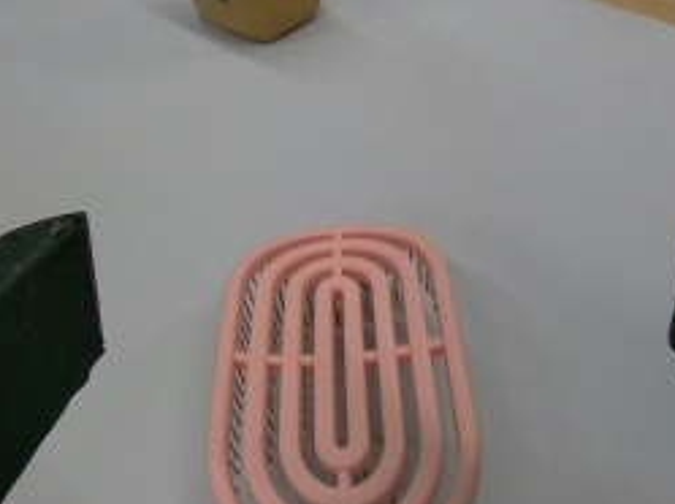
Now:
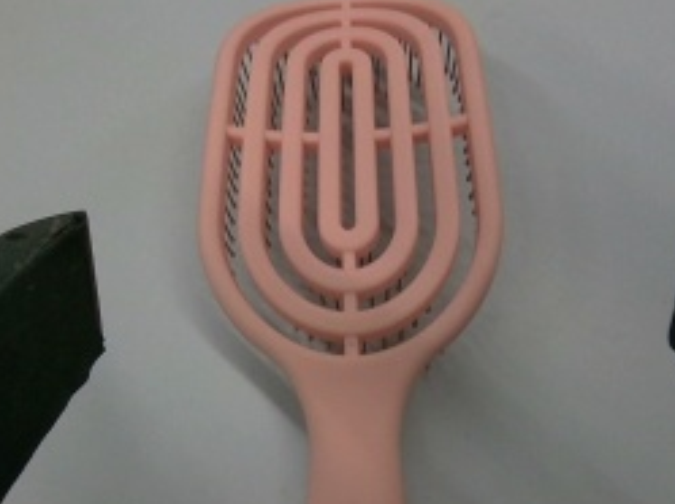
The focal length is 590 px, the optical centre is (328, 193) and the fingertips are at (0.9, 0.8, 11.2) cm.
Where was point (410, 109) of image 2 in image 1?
[394, 330]
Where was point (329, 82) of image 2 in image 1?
[323, 308]
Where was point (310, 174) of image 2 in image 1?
[307, 394]
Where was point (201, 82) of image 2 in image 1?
[212, 302]
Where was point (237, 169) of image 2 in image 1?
[242, 389]
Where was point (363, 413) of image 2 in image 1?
out of view
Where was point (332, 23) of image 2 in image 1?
[325, 252]
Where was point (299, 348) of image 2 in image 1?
out of view
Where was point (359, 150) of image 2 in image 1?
[350, 371]
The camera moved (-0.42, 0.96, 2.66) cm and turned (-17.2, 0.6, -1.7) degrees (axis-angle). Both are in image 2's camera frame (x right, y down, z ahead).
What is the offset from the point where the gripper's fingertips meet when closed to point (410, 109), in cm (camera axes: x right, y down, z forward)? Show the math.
Same point in image 1: (394, 330)
Lens distortion: small
With the camera's turn undone = (394, 330) rotated by (17.2, -0.6, 1.7) degrees = (385, 152)
Disparity in y = 152 - 109 = 43 px
Pixels from centre = 152 - 193 = -41 px
Depth = (focal length · move down - pixels from centre · move ahead) / disparity = (590 · 0.96 - (-41) · 2.66) / 43 = (566.4 - (-109.06)) / 43 = 675.46 / 43 = 15.7 cm
Right of the camera = (x - centre x) · depth / focal length = (410 - 328) · 15.7 / 590 = 2.2 cm
Down from the camera = (y - centre y) · depth / focal length = (109 - 193) · 15.7 / 590 = -2.2 cm
Offset = (right, down, depth) - fingertips = (2.2, -2.2, 15.7) - (0.9, 0.8, 11.2) = (1.3, -3.0, 4.5) cm
Between the fingers? no
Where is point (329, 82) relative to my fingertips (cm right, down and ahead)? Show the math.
Same point in image 1: (323, 308)
Lens distortion: small
With the camera's turn undone = (323, 308) rotated by (17.2, -0.6, 1.7) degrees = (316, 129)
Disparity in y = 129 - 82 = 47 px
Pixels from centre = 129 - 193 = -64 px
Depth = (focal length · move down - pixels from centre · move ahead) / disparity = (590 · 0.96 - (-64) · 2.66) / 47 = (566.4 - (-170.24)) / 47 = 736.64 / 47 = 15.7 cm
Right of the camera = (x - centre x) · depth / focal length = (329 - 328) · 15.7 / 590 = 0.0 cm
Down from the camera = (y - centre y) · depth / focal length = (82 - 193) · 15.7 / 590 = -3.0 cm
Offset = (right, down, depth) - fingertips = (0.0, -3.0, 15.7) - (0.9, 0.8, 11.2) = (-0.9, -3.8, 4.5) cm
Between the fingers? no
